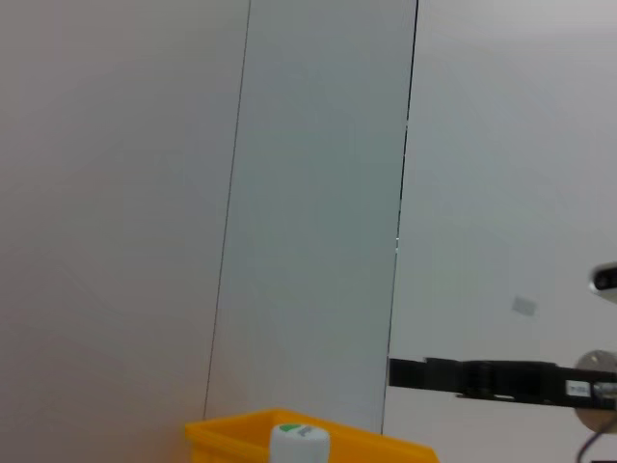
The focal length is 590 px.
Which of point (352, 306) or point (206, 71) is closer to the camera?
point (206, 71)

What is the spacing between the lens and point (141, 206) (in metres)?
0.521

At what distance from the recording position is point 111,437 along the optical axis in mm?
503

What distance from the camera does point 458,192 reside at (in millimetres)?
904

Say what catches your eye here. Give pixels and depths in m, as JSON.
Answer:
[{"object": "bottle cap", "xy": [300, 443], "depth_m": 0.298}]

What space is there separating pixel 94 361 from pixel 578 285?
2.059 feet

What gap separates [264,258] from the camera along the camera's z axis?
671 millimetres

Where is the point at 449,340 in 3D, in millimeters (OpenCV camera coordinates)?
(221, 160, 882)

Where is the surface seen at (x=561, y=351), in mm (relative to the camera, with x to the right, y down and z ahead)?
(350, 158, 800)

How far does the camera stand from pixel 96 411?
490 mm

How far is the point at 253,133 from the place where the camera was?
0.648m

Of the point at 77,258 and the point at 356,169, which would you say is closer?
the point at 77,258

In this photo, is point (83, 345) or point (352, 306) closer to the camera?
point (83, 345)

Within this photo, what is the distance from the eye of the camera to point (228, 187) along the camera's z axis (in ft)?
2.021

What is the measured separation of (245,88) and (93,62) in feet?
0.626

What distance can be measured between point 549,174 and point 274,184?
0.414 meters

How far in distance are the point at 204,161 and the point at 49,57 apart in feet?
0.586

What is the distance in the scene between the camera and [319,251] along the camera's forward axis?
2.512ft
